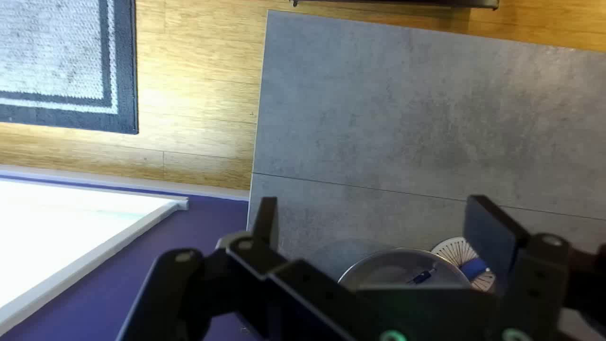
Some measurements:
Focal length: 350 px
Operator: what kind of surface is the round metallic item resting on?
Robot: Grey, stone-look panel or tile
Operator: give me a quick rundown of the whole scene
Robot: The view looks down past black gripper fingers at a grey, stone-look surface, with a round metallic bowl or pan and a white-and-blue fan-shaped item near the bottom. To the left is a light wood floor with a grey rug that has a dark border. At the lower left, a bright white panel with a white frame sits against a purple surface.
Operator: Report the depth value at the spot at (471, 18). Answer in a sentence.
Robot: Measured from the camera, the spot at (471, 18) is 999 mm away.
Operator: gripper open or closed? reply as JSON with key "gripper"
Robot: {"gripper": "open"}
